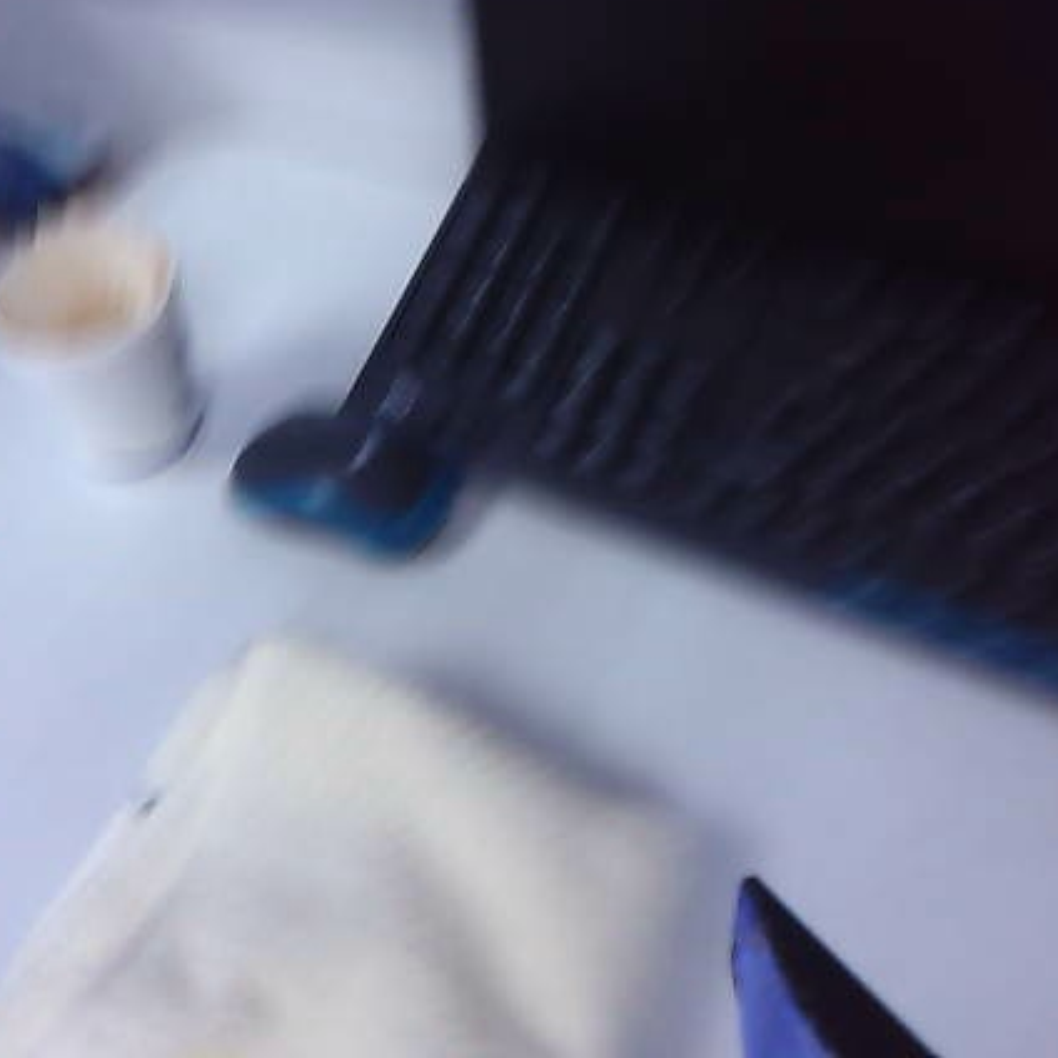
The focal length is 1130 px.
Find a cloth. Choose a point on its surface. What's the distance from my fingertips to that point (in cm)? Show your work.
Where the fingertips would meet: pixel (314, 897), depth ≈ 9.6 cm
Cloth: pixel (348, 877), depth ≈ 33.1 cm
Forward = object depth - fingertip depth = 33.1 - 9.6 = 23.5 cm
Right of the fingertips ≈ -1.2 cm
Down from the fingertips ≈ 8.5 cm
Straight-line distance = √(forward² + right² + down²) = √(23.5² + (-1.2)² + 8.5²) = 25.0 cm
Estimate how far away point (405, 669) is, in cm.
42.5
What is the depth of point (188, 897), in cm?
34.0
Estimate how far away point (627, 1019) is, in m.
0.335
